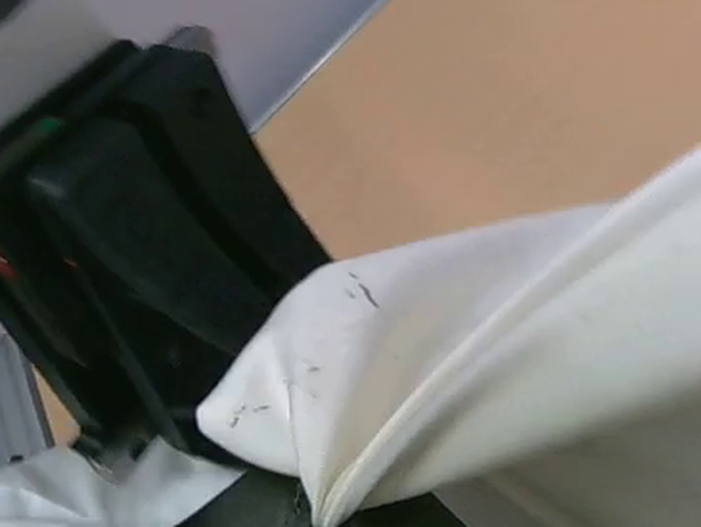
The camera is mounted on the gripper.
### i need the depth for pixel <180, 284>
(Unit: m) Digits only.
0.157

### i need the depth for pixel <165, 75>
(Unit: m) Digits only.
0.163

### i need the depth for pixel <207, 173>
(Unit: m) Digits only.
0.163

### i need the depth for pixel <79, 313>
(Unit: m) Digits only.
0.167

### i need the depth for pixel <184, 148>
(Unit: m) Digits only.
0.159

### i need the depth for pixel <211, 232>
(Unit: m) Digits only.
0.168

